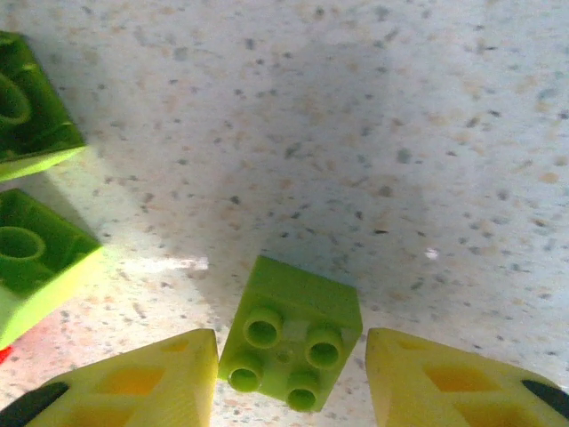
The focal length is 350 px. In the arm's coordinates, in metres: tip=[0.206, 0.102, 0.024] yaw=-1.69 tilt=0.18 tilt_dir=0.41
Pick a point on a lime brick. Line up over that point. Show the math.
Lime brick: at (293, 339)
Where the gripper would land: (291, 346)
Offset right in the image: about 0.001 m
Offset up in the image: about 0.003 m
Image right, in the arm's axes = (cos(yaw), sin(yaw)) = (cos(-1.69), sin(-1.69)) = (-0.119, -0.993)
Image up, in the arm's axes = (-sin(yaw), cos(yaw)) = (0.993, -0.119)
Move = offset right * image right + offset up * image up = 0.001 * (-0.119, -0.993) + 0.003 * (0.993, -0.119) = (0.003, -0.001) m
New position = tip + move = (0.206, 0.102) + (0.003, -0.001) = (0.209, 0.101) m
Length of the move = sqrt(0.003^2 + (-0.001)^2) = 0.003 m
Lined up already (within 0.02 m)? 0.003 < 0.02, so yes
